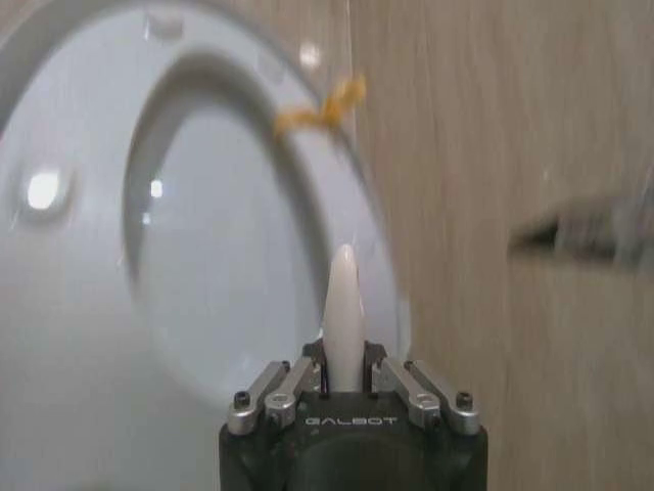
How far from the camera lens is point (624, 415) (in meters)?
0.418

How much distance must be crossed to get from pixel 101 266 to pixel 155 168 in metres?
0.132

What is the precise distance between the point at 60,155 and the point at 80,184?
0.022m

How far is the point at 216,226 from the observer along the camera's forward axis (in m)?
0.371

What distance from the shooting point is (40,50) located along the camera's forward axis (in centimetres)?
28.8

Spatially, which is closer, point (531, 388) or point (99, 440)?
point (99, 440)

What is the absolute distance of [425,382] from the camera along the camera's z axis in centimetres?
14.1

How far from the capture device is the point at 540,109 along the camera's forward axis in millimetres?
547

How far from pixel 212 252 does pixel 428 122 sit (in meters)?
0.568

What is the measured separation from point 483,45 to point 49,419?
2.500ft

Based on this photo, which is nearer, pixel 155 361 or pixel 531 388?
pixel 155 361

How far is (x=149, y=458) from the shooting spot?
9.69 inches

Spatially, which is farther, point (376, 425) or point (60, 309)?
point (60, 309)

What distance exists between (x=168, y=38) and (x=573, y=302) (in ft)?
1.964

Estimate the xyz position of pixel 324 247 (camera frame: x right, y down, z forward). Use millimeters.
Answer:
(-3, -1, 379)

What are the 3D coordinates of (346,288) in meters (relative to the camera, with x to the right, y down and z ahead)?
(0.011, 0.016, 0.178)

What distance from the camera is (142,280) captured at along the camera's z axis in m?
0.313

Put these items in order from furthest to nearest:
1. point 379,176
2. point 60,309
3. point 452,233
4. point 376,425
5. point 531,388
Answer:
point 379,176 → point 452,233 → point 531,388 → point 60,309 → point 376,425

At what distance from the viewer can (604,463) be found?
1.409 feet

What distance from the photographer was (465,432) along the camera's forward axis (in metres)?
0.114

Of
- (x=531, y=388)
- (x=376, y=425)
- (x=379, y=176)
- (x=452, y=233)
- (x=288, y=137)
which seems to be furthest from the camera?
(x=379, y=176)

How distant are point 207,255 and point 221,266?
17 mm

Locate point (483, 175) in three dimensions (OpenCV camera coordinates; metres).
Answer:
(0.297, -0.103, 0.620)
